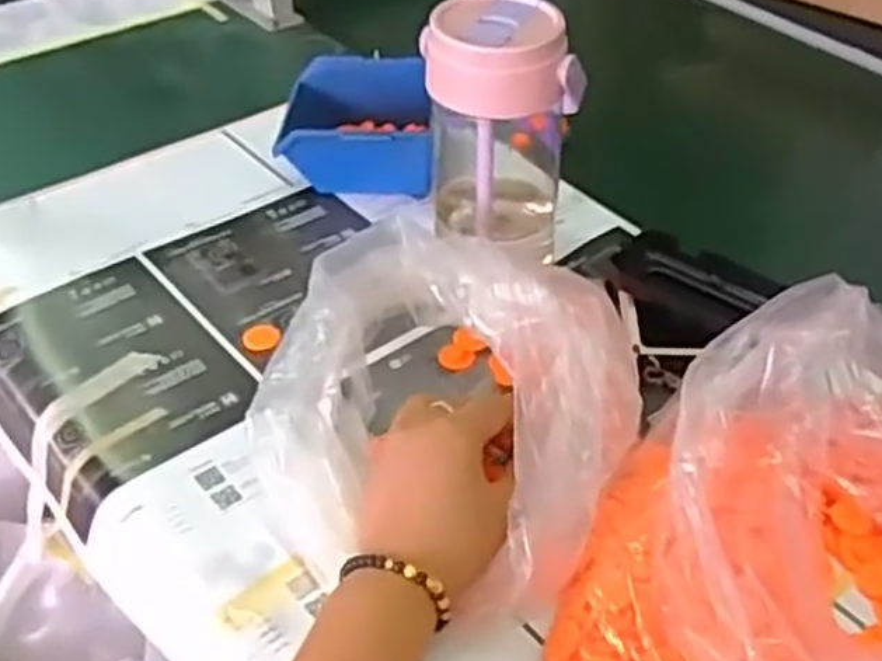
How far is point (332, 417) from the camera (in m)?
0.484
